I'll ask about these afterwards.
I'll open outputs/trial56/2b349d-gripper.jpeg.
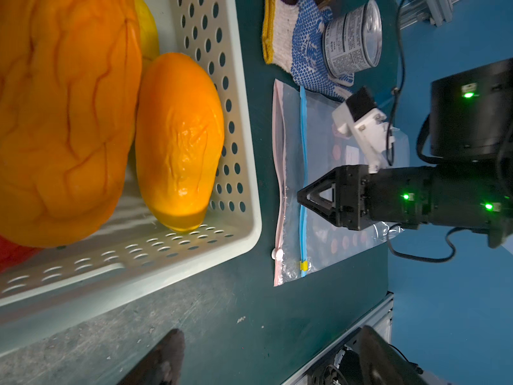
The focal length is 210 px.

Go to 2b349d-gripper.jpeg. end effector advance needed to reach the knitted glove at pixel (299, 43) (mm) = 286
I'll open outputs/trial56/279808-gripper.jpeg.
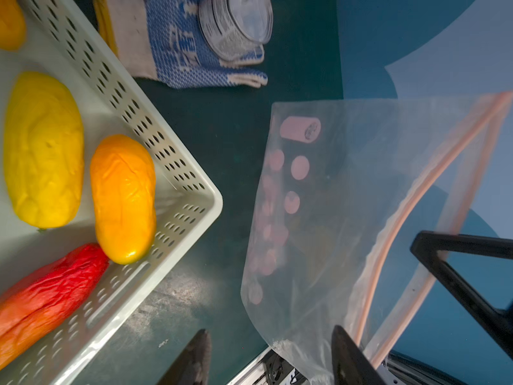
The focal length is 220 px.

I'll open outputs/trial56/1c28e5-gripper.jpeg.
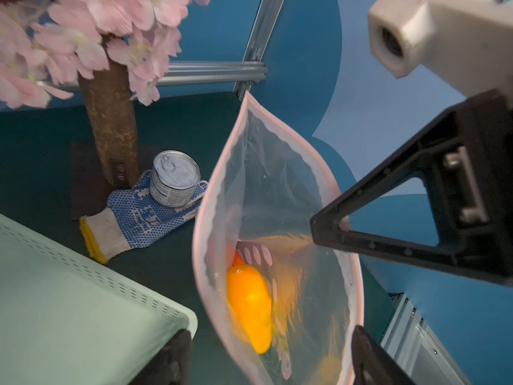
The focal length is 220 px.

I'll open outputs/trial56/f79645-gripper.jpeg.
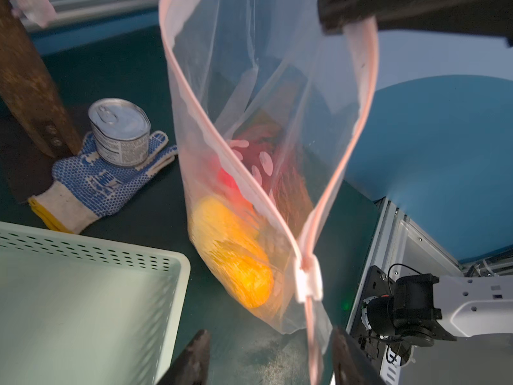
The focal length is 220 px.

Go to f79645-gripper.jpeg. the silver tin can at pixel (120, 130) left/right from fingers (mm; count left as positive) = 210
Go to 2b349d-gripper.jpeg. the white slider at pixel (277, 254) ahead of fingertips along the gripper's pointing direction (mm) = 174
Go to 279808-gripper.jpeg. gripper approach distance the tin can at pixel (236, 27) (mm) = 237
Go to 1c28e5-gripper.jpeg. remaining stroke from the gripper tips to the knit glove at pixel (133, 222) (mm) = 233
